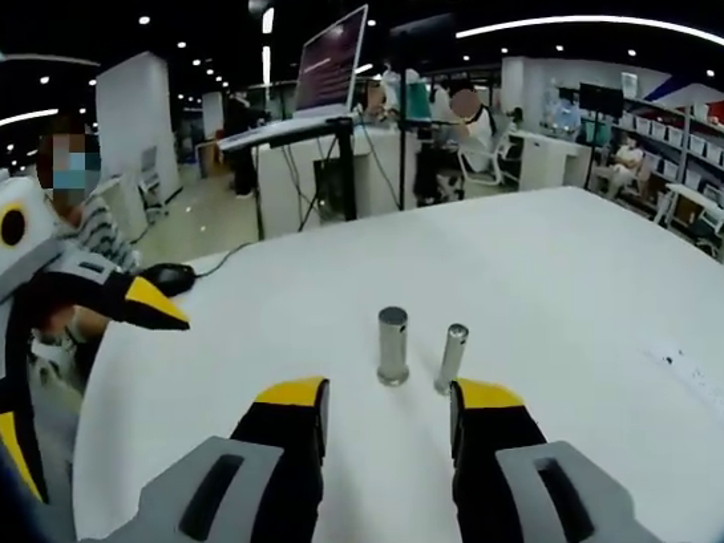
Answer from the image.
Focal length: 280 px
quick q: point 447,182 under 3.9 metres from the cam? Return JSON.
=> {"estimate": true}
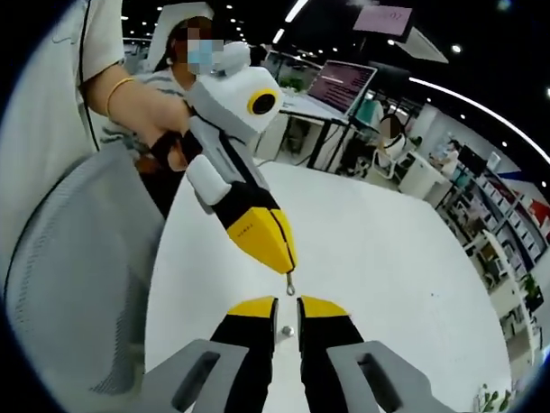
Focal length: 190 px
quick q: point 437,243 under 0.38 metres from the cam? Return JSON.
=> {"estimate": false}
